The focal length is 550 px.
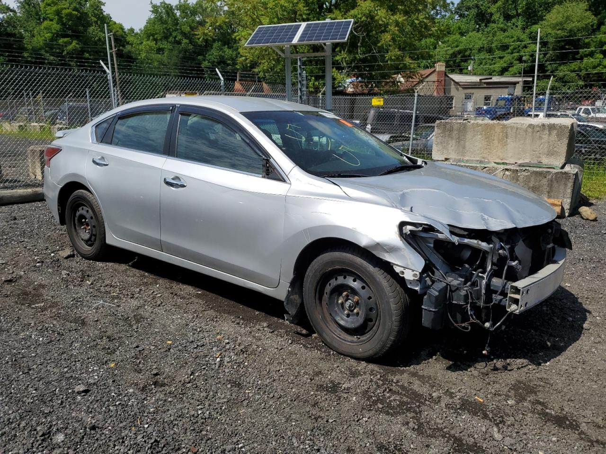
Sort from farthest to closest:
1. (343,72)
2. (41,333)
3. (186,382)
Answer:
(343,72) > (41,333) > (186,382)

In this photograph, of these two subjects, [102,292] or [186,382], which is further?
[102,292]

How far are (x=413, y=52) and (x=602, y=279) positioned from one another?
17920mm

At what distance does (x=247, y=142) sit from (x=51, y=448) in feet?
8.03

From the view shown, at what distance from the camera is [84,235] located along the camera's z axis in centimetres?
561

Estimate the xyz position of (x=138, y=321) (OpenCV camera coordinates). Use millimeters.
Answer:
(-1283, 742, 4316)

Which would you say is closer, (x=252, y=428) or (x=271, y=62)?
(x=252, y=428)

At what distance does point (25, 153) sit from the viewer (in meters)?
17.1

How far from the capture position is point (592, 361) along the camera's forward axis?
3.85 m

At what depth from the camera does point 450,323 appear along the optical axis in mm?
3451

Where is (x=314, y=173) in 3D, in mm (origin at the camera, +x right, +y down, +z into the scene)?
(81, -386, 3998)

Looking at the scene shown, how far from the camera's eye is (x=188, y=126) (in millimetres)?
4664

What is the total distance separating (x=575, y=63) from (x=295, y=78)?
35.0 metres

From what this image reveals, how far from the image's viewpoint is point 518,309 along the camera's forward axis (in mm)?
3314

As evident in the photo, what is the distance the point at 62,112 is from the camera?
1895cm

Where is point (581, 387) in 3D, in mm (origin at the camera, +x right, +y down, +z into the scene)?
(1763, 1016, 3498)

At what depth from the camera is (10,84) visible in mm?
10664

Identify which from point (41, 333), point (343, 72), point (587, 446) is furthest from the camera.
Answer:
point (343, 72)

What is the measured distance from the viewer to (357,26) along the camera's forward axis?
2103cm

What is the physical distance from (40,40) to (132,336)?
6302 centimetres

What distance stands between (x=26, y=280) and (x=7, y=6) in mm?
77616

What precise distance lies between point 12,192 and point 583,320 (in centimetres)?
800

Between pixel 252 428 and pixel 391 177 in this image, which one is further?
pixel 391 177
